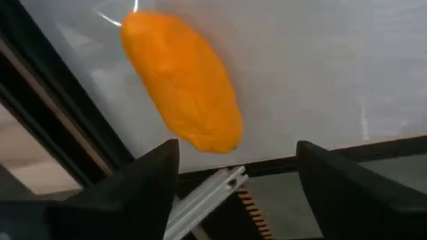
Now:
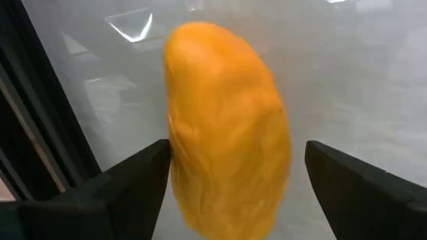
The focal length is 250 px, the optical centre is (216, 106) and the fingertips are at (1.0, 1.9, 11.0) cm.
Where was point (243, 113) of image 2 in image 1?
[185, 53]
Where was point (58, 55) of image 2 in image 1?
[62, 46]
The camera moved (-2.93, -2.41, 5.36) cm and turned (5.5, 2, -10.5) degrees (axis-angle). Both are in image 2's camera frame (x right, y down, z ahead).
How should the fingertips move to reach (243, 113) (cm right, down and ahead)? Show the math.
Same point in image 1: (185, 53)
Lens distortion: small
Without the rotation = (185, 53) rotated by (-5.5, -2, 10.5) degrees = (185, 72)
Disparity in x = 185 - 243 = -58 px
Pixels from centre = 185 - 216 = -31 px
Depth = (focal length * move right - pixels from centre * move ahead) / disparity = (250 * (-2.93) - (-31) * 5.36) / (-58) = (-732.5 - (-166.16)) / (-58) = -566.34 / (-58) = 9.8 cm
Right of the camera = (x - centre x) * depth / focal length = (243 - 216) * 9.8 / 250 = 1.1 cm
Down from the camera = (y - centre y) * depth / focal length = (113 - 106) * 9.8 / 250 = 0.3 cm
From the fingertips = (right, down, depth) - fingertips = (1.1, 0.3, 9.8) - (1.0, 1.9, 11.0) = (0.1, -1.6, -1.2) cm
Between the fingers? no
